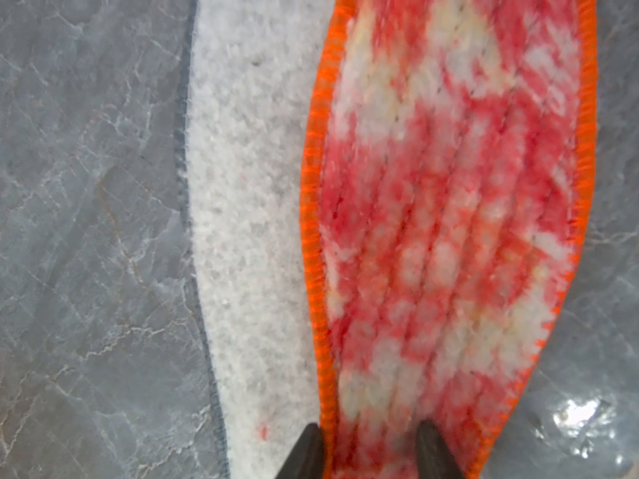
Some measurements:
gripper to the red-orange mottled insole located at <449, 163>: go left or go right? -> Right
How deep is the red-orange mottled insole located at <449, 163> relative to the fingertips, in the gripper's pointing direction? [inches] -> Around 0.8 inches
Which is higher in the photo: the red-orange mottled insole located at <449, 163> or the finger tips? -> The red-orange mottled insole located at <449, 163>
